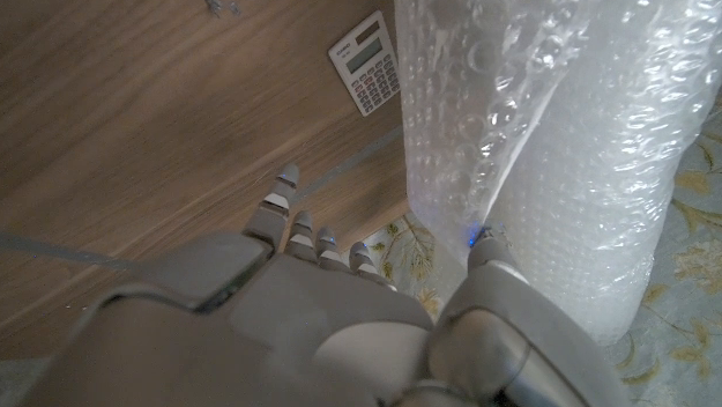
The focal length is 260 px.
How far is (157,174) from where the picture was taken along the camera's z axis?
0.250 metres

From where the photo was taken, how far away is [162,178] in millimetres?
255

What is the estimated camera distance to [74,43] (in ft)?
0.538

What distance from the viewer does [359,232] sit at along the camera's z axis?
0.552 m

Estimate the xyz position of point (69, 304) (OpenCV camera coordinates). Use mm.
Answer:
(-358, 116, 325)

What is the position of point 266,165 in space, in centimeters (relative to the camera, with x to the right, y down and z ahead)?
(-10.9, -3.9, 30.0)

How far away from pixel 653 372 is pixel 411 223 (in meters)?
0.412

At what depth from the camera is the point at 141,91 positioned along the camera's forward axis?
0.197m

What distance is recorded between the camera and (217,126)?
0.792 feet

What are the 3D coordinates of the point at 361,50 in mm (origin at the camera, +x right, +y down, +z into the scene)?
(0, -129, 239)

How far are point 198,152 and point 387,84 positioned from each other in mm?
200

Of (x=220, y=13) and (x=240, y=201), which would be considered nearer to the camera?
(x=220, y=13)

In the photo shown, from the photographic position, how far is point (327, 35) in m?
0.224

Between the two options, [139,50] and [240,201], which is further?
[240,201]

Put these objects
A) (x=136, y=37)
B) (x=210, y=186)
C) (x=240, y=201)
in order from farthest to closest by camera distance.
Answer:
(x=240, y=201) → (x=210, y=186) → (x=136, y=37)

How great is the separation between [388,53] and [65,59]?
23.3 centimetres

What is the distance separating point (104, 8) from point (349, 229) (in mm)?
410

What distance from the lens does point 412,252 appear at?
0.543 meters

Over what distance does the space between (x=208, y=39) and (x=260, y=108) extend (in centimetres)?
6.2

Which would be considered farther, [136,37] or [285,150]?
[285,150]

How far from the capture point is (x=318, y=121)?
0.286m

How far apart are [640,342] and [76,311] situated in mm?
776

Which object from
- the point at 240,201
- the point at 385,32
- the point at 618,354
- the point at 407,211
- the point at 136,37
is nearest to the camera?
the point at 136,37
